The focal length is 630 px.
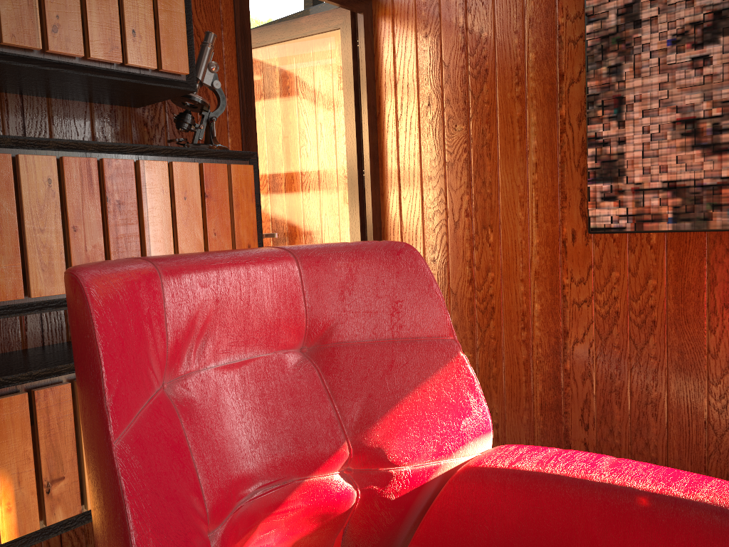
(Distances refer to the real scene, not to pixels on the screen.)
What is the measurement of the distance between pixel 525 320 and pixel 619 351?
35 cm

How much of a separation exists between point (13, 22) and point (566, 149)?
5.59ft

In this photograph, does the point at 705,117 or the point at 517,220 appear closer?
the point at 705,117

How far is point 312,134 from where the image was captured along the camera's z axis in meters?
2.88

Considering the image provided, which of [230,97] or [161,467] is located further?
[230,97]

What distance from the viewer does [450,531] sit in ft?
3.03

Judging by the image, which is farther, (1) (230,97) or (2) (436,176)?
(2) (436,176)

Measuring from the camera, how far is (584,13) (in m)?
2.14

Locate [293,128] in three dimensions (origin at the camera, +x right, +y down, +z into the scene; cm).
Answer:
(-33, -67, 293)

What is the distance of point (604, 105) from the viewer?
2069 mm

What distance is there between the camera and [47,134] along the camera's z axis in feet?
5.58

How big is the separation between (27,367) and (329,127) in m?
1.75

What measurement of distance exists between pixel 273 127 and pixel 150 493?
8.42 ft

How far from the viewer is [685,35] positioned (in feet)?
6.18

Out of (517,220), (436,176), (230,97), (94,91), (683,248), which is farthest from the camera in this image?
(436,176)

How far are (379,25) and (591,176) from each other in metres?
1.17

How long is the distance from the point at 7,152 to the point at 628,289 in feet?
6.08

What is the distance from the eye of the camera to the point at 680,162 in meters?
1.94

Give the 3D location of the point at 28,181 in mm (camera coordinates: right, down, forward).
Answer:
(-728, -200, 1366)

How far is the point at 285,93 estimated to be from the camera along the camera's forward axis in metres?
2.94

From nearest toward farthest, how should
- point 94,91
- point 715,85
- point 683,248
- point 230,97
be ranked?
point 94,91 → point 715,85 → point 683,248 → point 230,97

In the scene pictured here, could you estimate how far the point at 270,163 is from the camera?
9.90ft

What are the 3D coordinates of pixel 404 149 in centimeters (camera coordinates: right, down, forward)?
(17, -53, 267)
